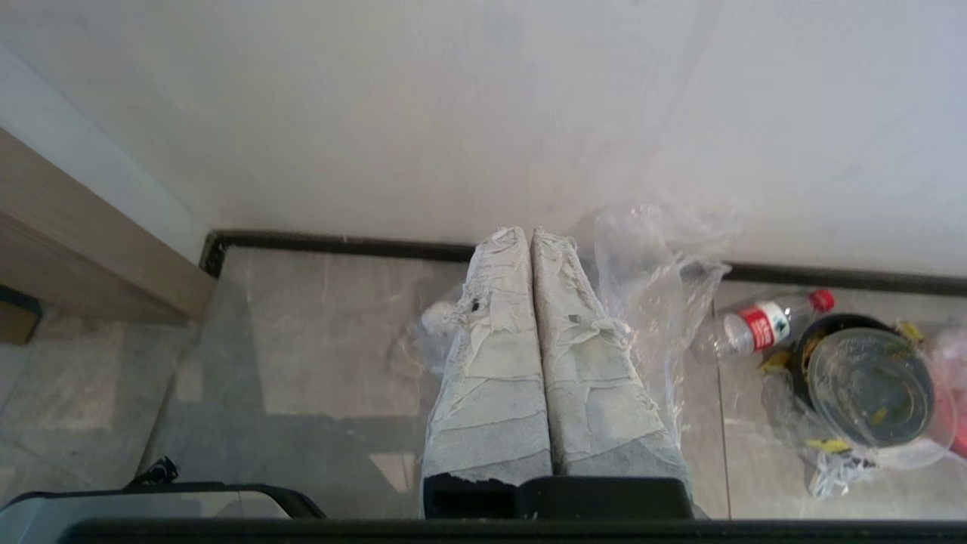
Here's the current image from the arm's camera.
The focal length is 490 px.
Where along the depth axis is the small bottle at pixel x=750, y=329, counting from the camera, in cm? about 68.2cm
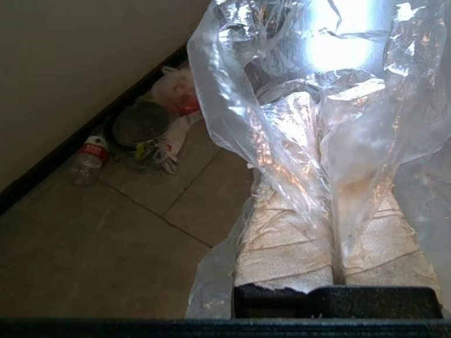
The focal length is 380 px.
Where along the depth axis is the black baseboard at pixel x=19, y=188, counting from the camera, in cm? about 94.9cm
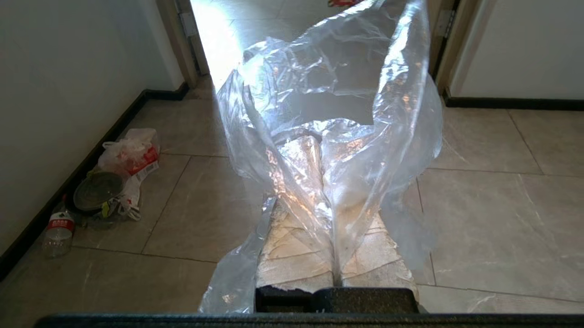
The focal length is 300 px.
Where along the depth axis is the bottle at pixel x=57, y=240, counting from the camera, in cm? about 86.7cm
